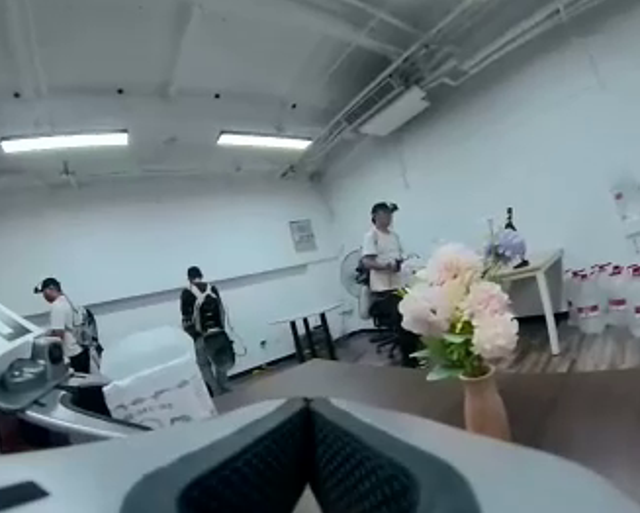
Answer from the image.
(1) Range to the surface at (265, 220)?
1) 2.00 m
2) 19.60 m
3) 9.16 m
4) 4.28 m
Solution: 4)
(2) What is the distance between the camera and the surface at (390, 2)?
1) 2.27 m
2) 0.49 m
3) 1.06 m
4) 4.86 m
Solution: 1)
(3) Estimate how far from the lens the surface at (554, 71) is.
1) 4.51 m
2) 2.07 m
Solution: 2)
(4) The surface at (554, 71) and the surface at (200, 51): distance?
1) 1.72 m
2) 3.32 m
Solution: 2)
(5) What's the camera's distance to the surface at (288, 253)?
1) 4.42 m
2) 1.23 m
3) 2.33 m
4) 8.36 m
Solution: 1)
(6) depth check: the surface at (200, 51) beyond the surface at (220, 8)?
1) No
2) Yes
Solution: 2)
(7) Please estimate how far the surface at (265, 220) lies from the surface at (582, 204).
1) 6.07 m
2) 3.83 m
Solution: 2)
